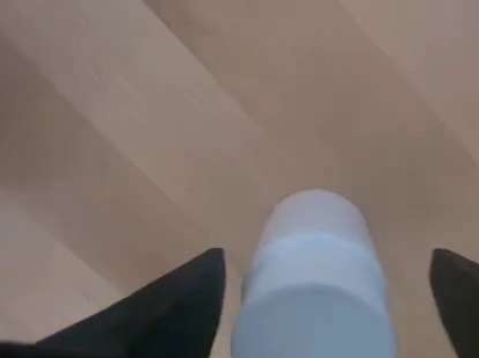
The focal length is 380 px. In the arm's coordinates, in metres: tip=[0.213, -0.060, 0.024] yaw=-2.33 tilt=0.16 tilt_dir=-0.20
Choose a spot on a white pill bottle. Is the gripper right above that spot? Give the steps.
White pill bottle: pixel (313, 304)
Spot straight below the gripper: (331, 272)
Gap right in the picture ~ -0.003 m
Gap up in the picture ~ 0.005 m (as if seen from straight overhead; perspective puts the point's pixel below the landing spot)
Picture right, in the arm's axes = (cos(yaw), sin(yaw)) = (cos(-2.33), sin(-2.33)) = (-0.688, -0.725)
Picture up, in the arm's axes = (-sin(yaw), cos(yaw)) = (0.725, -0.688)
Move = gap right * picture right + gap up * picture up = -0.003 * (-0.688, -0.725) + 0.005 * (0.725, -0.688) = (0.006, -0.001) m
New position = tip + move = (0.213, -0.060) + (0.006, -0.001) = (0.219, -0.061) m
Distance to move = sqrt(0.006**2 + (-0.001)**2) = 0.006 m
Lined up (within 0.02 m)? 0.006 < 0.02, so yes
